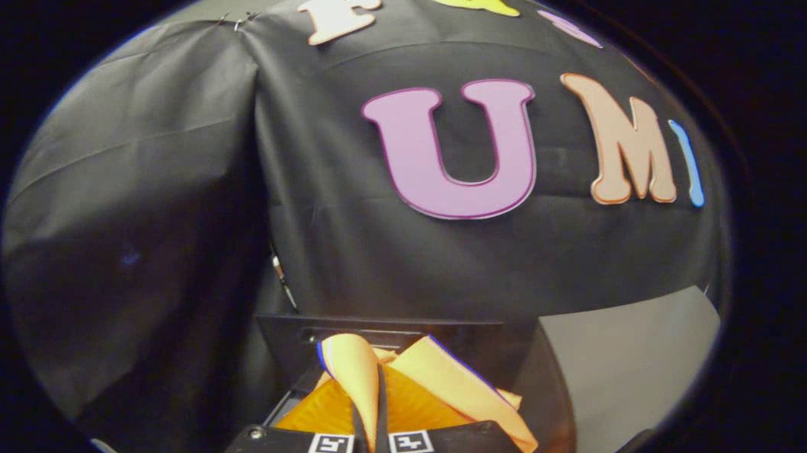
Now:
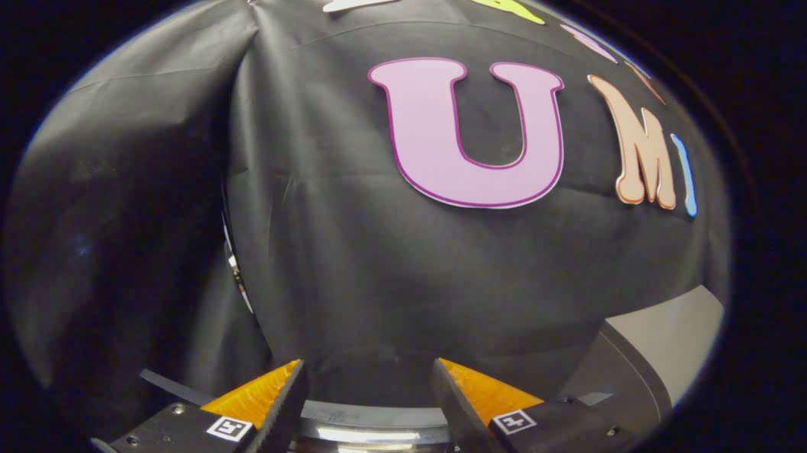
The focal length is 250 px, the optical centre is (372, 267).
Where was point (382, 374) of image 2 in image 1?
hidden
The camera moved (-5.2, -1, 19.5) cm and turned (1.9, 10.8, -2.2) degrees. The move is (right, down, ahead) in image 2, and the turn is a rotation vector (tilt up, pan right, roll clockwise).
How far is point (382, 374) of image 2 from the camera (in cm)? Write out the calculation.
Same point in image 1: hidden, so can't triangulate
Depth by eye ~ 36.7 cm
